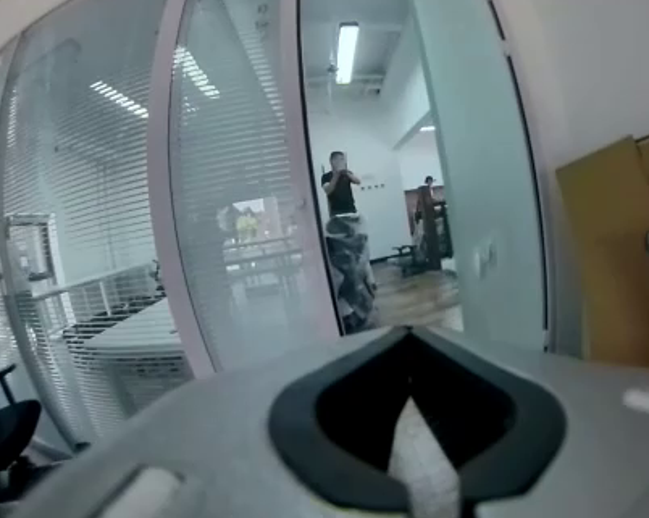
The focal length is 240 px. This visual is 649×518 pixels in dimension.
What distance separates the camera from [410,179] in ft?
12.618

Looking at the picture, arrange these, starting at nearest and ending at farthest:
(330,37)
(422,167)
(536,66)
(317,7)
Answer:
(536,66) → (317,7) → (330,37) → (422,167)

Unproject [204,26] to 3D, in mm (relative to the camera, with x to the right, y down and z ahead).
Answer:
(-465, -727, 589)

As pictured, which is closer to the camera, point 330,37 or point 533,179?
point 533,179

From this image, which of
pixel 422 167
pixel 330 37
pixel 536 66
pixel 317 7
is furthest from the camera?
pixel 422 167

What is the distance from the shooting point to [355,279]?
2004mm

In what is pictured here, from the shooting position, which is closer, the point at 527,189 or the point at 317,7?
the point at 527,189

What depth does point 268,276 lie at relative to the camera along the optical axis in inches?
28.83

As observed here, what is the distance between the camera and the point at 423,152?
3.669 metres

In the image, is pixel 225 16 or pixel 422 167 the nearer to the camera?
pixel 225 16

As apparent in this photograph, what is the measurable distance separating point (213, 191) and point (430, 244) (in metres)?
3.140

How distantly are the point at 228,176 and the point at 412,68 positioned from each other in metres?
3.084

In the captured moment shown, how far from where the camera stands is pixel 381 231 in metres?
4.159

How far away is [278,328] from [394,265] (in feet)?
11.098

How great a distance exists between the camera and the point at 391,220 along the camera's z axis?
4117mm

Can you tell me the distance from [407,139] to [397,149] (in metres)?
0.452

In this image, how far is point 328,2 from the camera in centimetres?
190.9

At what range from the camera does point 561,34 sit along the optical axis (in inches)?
16.42

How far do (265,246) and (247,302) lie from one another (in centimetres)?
17.7

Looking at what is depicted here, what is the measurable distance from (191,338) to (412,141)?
4.181 metres

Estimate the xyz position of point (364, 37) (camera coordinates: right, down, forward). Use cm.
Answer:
(36.5, -306.0, 252.3)

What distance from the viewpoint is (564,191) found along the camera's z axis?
523mm

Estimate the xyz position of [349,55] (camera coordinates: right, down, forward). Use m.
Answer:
(0.154, -2.300, 2.193)
